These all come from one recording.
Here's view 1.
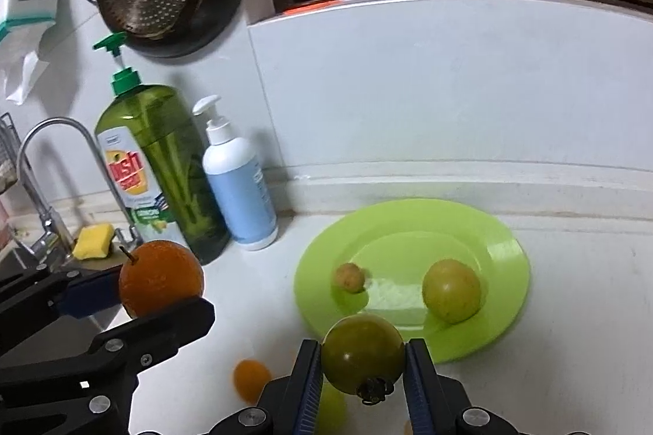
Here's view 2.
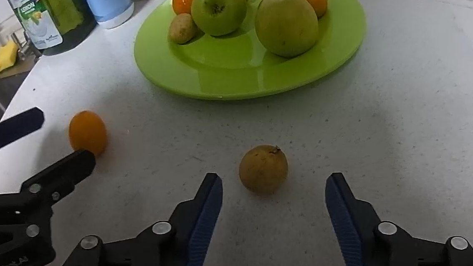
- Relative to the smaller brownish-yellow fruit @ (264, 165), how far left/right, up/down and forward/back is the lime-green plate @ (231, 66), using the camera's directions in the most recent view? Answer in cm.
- Left 2.9 centimetres, up 6.4 centimetres, forward 7.5 centimetres.
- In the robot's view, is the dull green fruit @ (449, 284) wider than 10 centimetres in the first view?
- Nope.
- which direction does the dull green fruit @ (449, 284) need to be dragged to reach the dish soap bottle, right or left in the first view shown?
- Left.
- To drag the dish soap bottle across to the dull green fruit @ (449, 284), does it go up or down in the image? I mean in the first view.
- Down.
